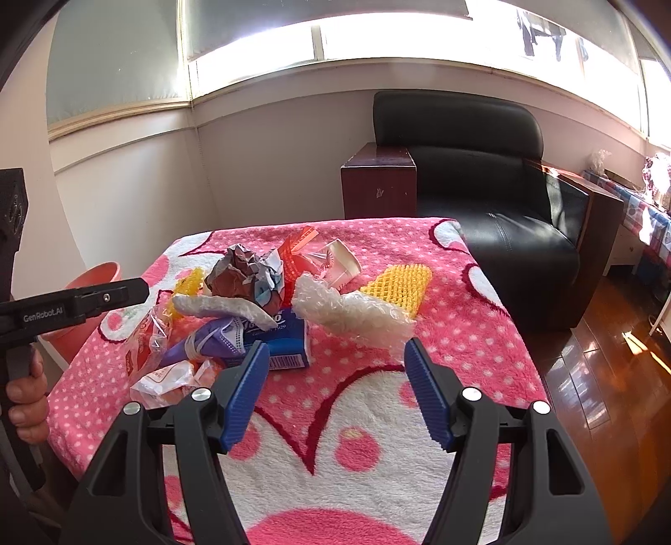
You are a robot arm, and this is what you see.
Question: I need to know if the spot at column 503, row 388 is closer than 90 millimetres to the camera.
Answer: no

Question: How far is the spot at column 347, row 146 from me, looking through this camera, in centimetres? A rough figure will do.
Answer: 119 centimetres

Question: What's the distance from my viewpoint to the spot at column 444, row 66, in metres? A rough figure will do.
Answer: 0.82 metres

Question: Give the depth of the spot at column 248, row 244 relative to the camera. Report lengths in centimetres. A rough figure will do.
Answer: 40 centimetres

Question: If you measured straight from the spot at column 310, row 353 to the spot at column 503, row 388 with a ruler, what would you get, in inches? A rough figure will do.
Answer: 6 inches

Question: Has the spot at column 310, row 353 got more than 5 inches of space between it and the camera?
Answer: yes

